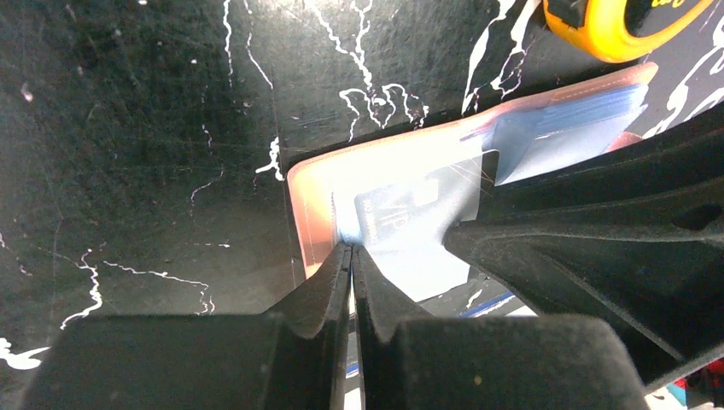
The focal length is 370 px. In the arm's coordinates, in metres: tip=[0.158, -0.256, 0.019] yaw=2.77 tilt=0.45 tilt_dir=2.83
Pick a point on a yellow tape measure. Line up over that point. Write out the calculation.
Yellow tape measure: pixel (616, 29)
Going straight down, the gripper lands at: (344, 243)
Offset right in the picture: about 0.070 m
Offset up in the picture: about 0.083 m
Picture right, in the arm's axes = (cos(yaw), sin(yaw)) = (cos(2.77), sin(2.77)) = (-0.932, 0.363)
Picture up, in the arm's axes = (-sin(yaw), cos(yaw)) = (-0.363, -0.932)
Move = offset right * picture right + offset up * picture up = 0.070 * (-0.932, 0.363) + 0.083 * (-0.363, -0.932) = (-0.095, -0.052) m
Goal = tip + move = (0.158, -0.256) + (-0.095, -0.052) = (0.063, -0.308) m
Length of the move = sqrt((-0.095)^2 + (-0.052)^2) = 0.108 m
Lined up before moving (within 0.02 m)? 0.108 >= 0.02, so no
